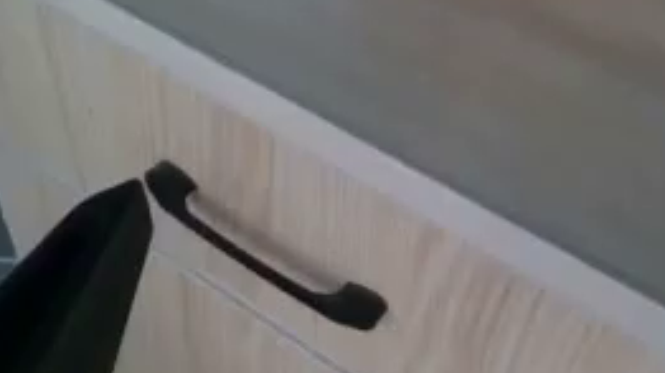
farther from camera (the spot at x=437, y=168 vs the spot at x=285, y=166) - the spot at x=285, y=166
depth of the spot at x=483, y=308 - 31 cm
closer: the spot at x=295, y=46 or the spot at x=49, y=166 - the spot at x=295, y=46
estimated depth of the spot at x=310, y=216 - 35 cm
